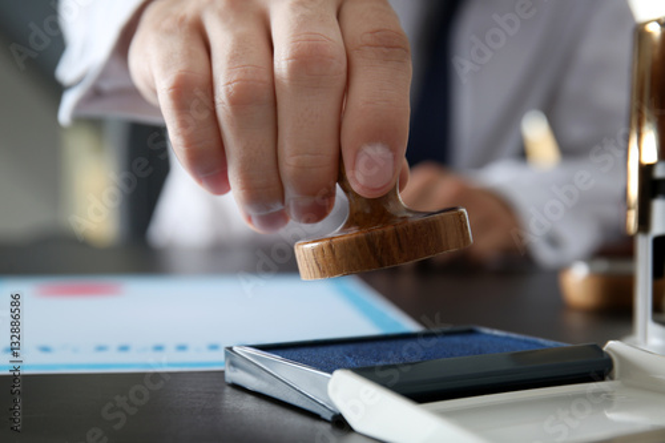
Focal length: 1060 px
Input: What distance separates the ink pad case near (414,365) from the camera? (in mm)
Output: 281 millimetres.
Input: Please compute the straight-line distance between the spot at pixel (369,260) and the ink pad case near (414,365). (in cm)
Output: 3.4 centimetres.
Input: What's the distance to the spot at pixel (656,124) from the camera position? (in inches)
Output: 14.2 inches.
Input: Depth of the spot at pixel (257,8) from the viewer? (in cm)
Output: 34.2 centimetres.
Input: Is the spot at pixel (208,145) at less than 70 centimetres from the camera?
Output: Yes.
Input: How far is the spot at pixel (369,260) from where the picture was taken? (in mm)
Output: 298 millimetres.
